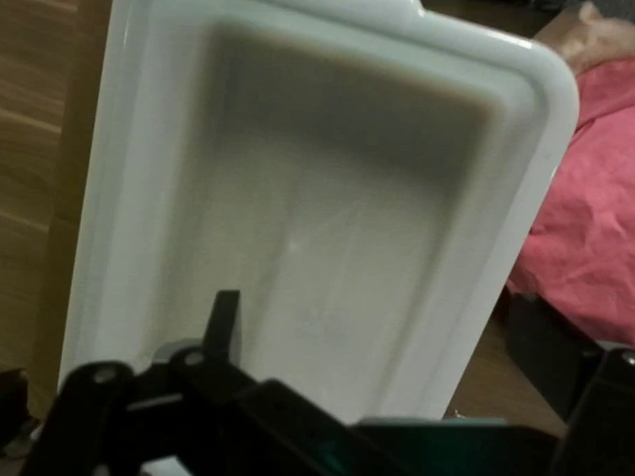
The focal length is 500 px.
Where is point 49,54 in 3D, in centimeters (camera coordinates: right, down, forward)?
(-38.8, -26.7, 70.0)

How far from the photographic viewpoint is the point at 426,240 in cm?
39.1

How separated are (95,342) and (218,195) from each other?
0.153 meters

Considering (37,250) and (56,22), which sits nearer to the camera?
(56,22)

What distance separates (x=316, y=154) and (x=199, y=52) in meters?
0.117

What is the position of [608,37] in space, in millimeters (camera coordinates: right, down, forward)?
(313, -216, 565)

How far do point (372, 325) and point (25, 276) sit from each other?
0.671m

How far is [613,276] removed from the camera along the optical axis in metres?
0.563

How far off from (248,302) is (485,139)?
0.230m

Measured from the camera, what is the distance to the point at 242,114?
391 mm

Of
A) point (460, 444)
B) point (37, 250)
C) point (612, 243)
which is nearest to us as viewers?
point (460, 444)

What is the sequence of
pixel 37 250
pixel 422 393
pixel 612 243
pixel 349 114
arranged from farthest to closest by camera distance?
pixel 37 250 → pixel 612 243 → pixel 349 114 → pixel 422 393

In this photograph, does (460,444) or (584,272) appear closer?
(460,444)

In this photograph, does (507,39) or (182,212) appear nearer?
(507,39)

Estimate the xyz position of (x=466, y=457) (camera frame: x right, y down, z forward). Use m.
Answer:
(0.026, 0.038, 0.089)

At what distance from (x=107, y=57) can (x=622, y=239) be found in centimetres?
53.9

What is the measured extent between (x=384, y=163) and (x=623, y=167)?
1.120ft

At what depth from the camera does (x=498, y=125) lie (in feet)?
1.148

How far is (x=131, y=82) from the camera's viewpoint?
1.045 feet

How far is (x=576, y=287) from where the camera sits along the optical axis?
57.8 centimetres

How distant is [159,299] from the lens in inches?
17.57

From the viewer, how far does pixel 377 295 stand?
0.410m

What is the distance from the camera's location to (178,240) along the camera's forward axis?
1.411 feet
